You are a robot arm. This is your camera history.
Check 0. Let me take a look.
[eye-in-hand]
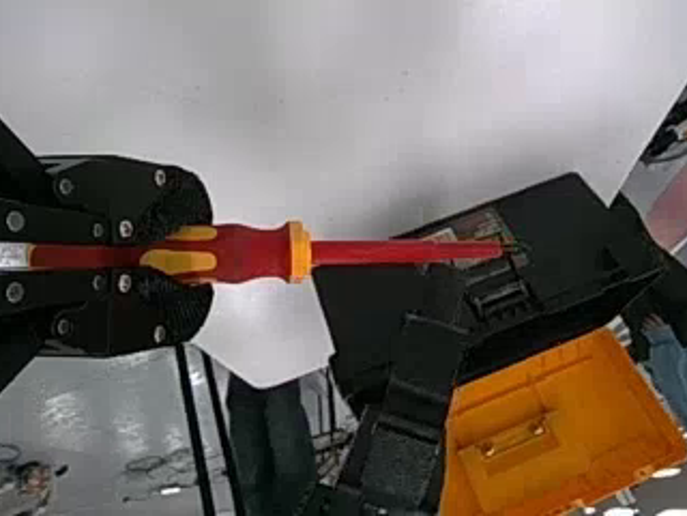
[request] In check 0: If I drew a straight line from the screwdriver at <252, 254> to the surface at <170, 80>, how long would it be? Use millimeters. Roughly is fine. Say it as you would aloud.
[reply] One hundred sixty-two millimetres
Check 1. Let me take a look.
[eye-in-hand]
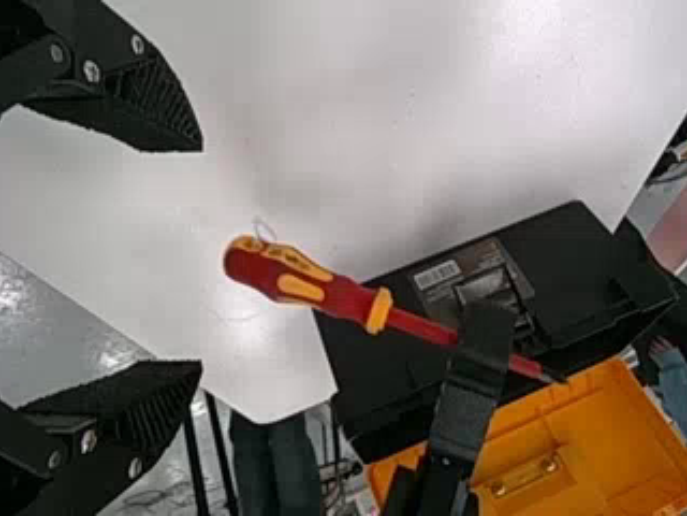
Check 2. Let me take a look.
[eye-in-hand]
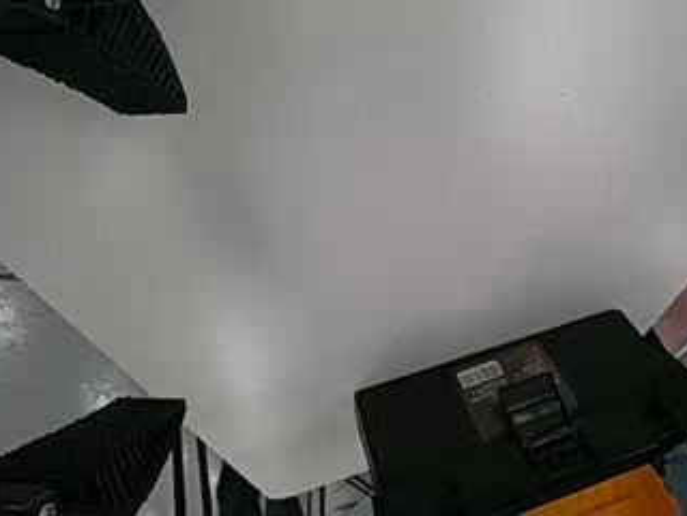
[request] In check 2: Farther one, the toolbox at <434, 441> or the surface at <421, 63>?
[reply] The toolbox at <434, 441>
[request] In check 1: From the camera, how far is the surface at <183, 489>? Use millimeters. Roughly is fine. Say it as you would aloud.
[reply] Three thousand three hundred seventy-two millimetres
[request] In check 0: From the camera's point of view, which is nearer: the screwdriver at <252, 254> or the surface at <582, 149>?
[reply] The screwdriver at <252, 254>
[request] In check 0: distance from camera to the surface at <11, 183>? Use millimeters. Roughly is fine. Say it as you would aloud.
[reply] One hundred nineteen millimetres
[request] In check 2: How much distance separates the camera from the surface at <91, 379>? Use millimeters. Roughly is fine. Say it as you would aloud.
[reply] One thousand seven hundred forty-seven millimetres
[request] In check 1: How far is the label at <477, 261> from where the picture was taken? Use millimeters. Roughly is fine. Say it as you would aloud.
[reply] Four hundred ninety millimetres
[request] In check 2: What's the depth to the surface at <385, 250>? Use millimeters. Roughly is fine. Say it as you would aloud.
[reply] Three hundred twenty-seven millimetres
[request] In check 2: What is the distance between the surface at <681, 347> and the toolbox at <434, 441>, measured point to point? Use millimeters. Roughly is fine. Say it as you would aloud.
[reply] Four thousand two hundred sixty-six millimetres
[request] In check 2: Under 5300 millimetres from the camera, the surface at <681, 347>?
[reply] Yep
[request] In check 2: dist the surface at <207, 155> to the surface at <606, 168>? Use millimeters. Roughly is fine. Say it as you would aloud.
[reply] Two hundred seventy-four millimetres
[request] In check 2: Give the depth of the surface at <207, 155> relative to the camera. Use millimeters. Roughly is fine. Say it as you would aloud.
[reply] Two hundred twenty-nine millimetres
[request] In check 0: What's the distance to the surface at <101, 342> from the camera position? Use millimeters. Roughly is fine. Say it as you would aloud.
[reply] One hundred thirty-eight millimetres
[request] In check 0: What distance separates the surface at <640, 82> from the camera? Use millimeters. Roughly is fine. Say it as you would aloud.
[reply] Four hundred thirty-three millimetres
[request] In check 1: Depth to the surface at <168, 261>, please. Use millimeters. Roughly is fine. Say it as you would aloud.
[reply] Three hundred seventy-one millimetres
